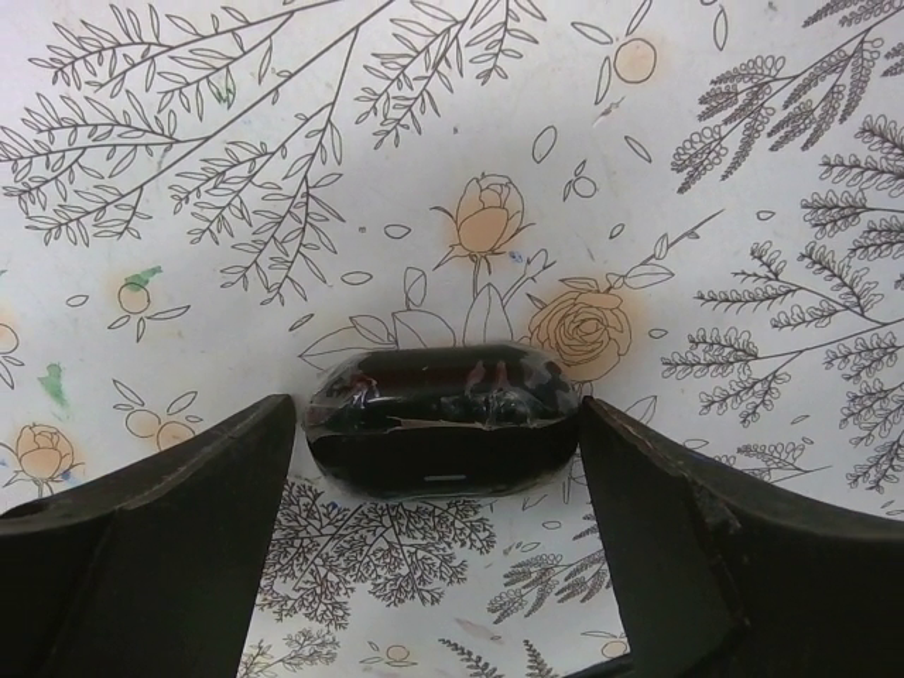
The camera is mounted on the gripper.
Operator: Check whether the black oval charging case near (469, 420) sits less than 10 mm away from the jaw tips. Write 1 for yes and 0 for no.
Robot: 0
